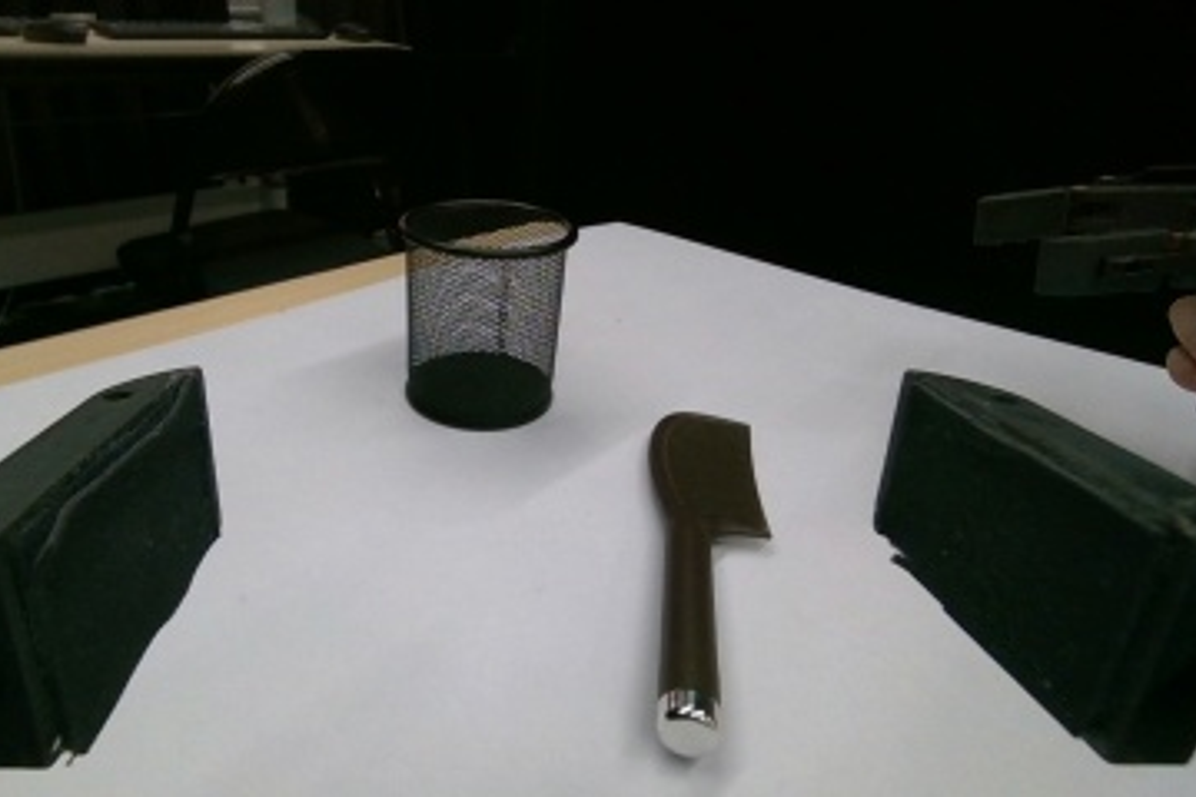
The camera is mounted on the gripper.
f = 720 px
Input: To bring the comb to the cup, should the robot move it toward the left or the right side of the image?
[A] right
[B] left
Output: [B]
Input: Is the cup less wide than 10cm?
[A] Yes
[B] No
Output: [A]
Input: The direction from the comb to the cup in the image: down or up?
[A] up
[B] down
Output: [A]
